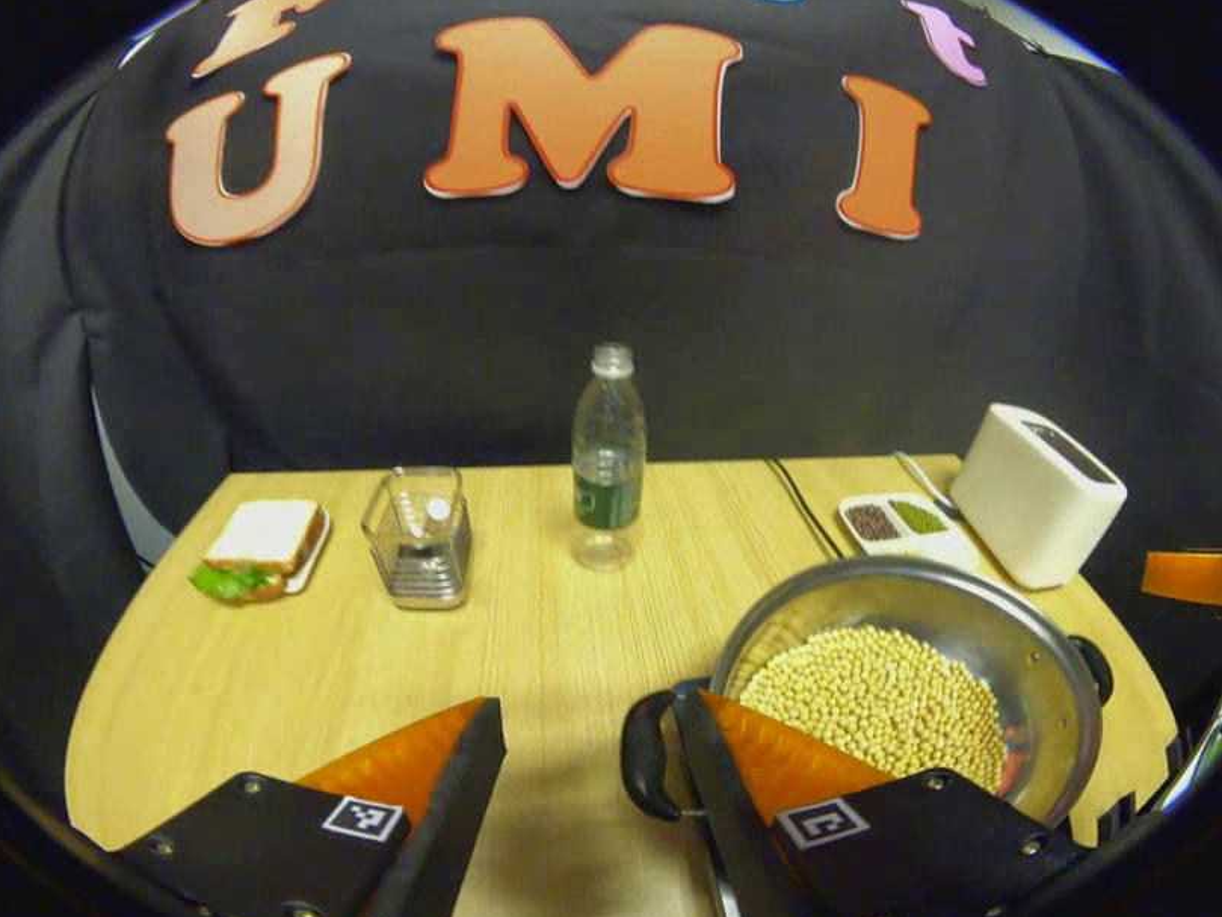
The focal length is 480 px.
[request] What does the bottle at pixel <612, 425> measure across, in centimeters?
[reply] 6.2 cm.
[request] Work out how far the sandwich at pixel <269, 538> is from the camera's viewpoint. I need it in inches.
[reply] 15.9 in.
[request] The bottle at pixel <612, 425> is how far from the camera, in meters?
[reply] 0.378 m.
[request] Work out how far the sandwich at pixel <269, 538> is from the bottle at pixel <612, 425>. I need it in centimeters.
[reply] 36.7 cm.
